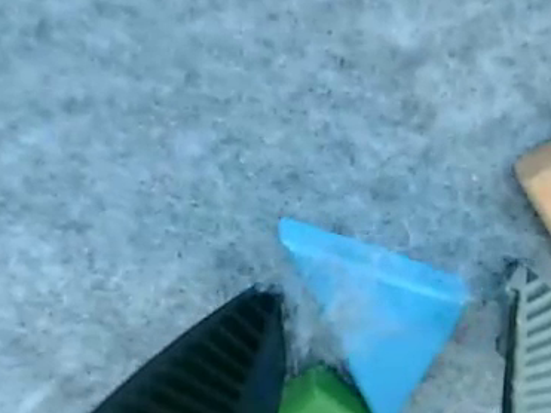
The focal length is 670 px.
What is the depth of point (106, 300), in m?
0.121
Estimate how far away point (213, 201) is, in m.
0.112
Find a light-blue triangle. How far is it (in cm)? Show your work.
Position in the image: (394, 306)
Edges: (334, 325), (439, 270)
Span in pixels = sqrt((439 - 334)**2 + (325 - 270)**2) = 119 px
Physical span ~ 2.1 cm
Depth = focal length * physical span / span in pixels = 670 * 2.1 / 119 = 11.8 cm
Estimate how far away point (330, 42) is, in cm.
9.9
